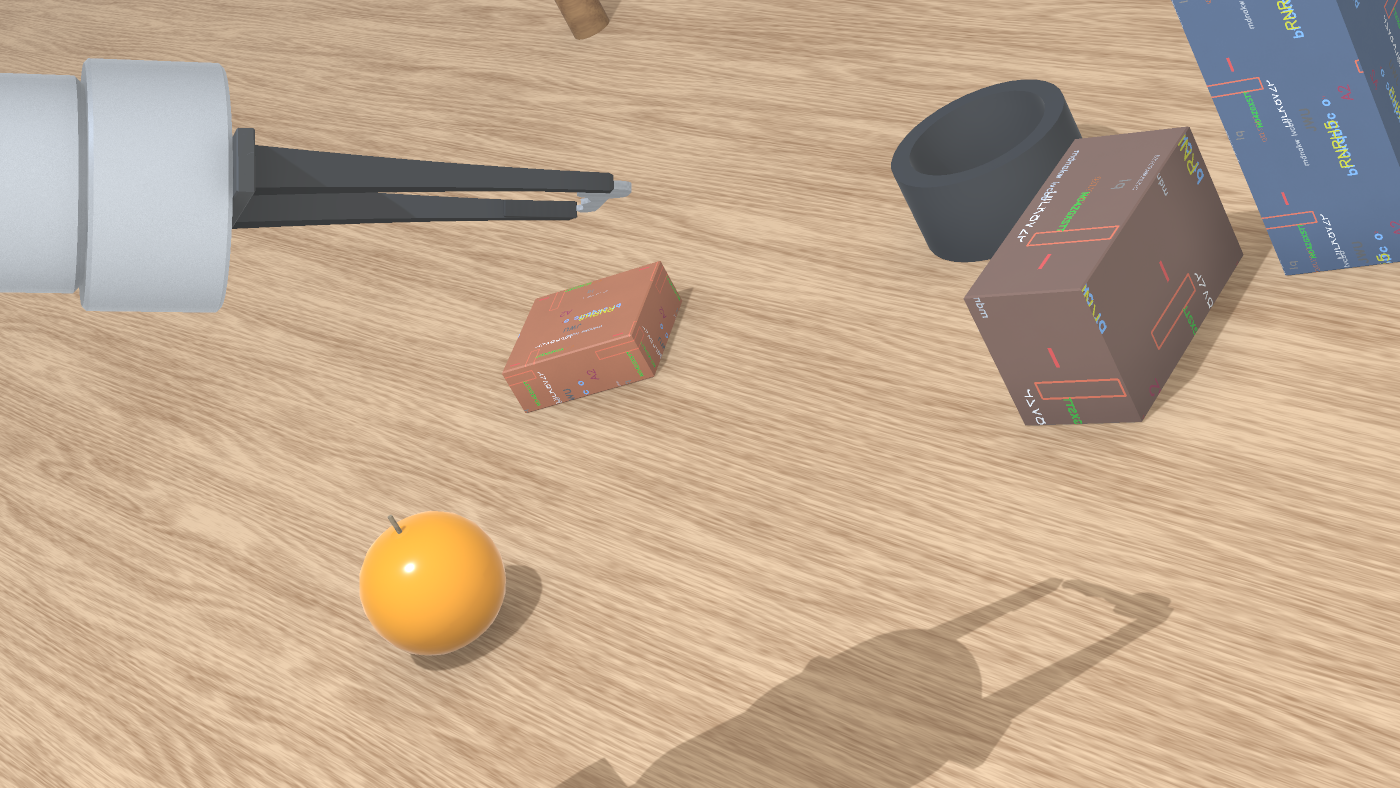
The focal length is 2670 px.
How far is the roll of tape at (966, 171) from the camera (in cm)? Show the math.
Real span ≈ 10.2 cm
Edge pixels: (922, 232), (1035, 80)
Span in pixels = √((1035 - 922)² + (232 - 80)²) = 189 px
Distance from the camera = focal length × real span / span in pixels = 2670 × 10.2 / 189 = 144.1 cm
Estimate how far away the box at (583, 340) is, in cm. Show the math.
Real span ≈ 9.8 cm
Edge pixels: (506, 364), (677, 312)
Span in pixels = √((677 - 506)² + (364 - 312)²) = 179 px
Distance from the camera = focal length × real span / span in pixels = 2670 × 9.8 / 179 = 146.2 cm
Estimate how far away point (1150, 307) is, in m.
1.204
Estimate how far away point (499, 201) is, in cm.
96.7
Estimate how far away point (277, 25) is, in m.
2.252
